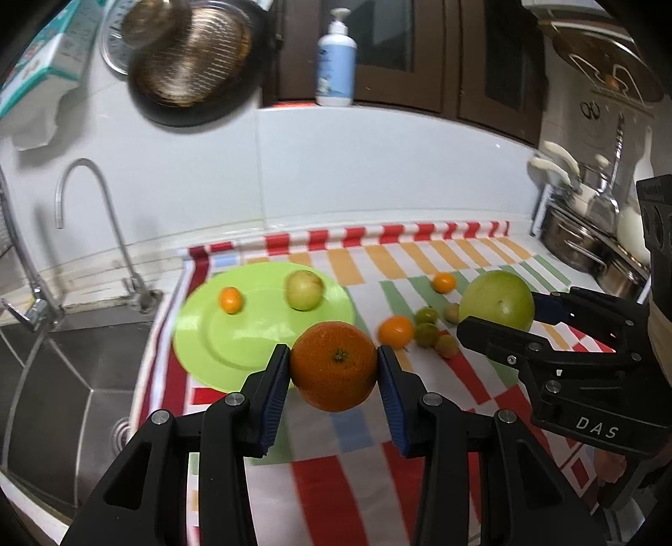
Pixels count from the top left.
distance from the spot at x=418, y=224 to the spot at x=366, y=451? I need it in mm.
The distance is about 412 millimeters.
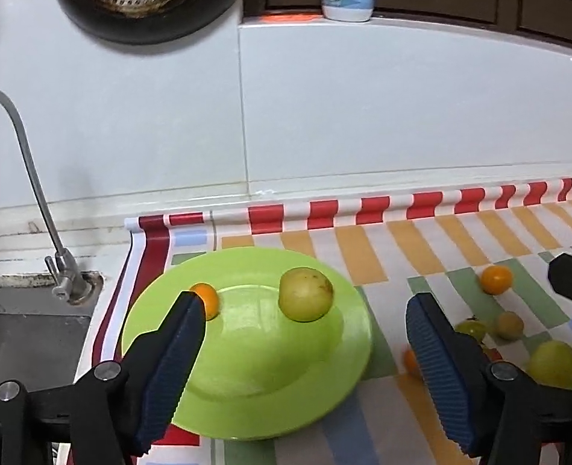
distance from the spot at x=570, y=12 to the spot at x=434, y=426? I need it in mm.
The distance is about 653 millimeters.
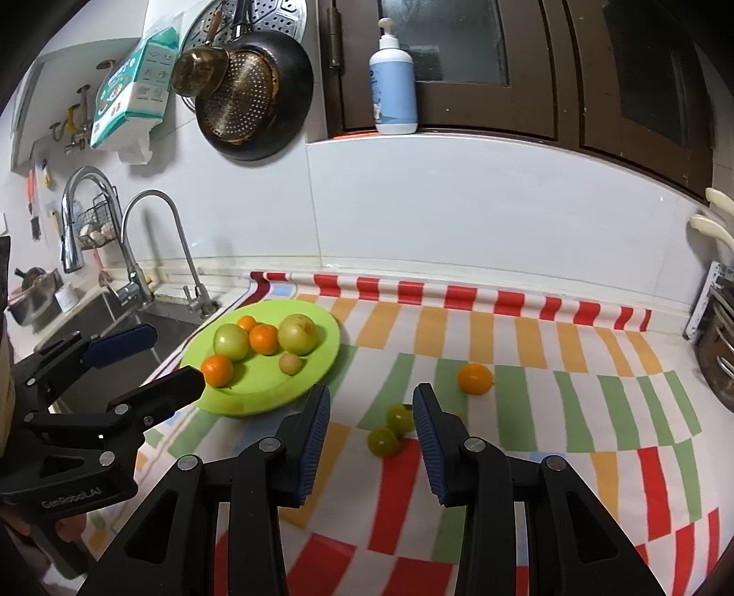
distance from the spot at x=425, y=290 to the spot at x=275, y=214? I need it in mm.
The distance is about 276 millimeters.
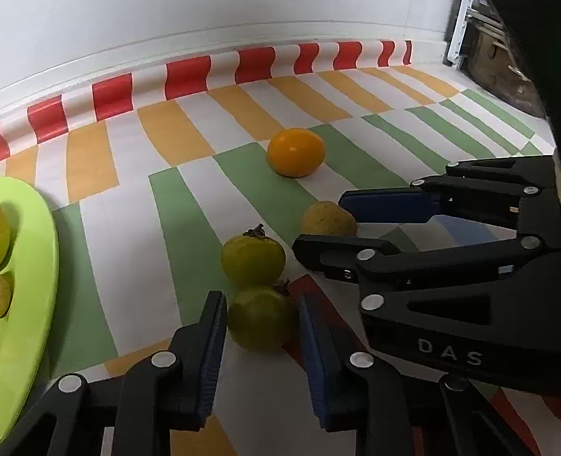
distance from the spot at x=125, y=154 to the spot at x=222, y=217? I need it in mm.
The distance is about 103 millimeters.
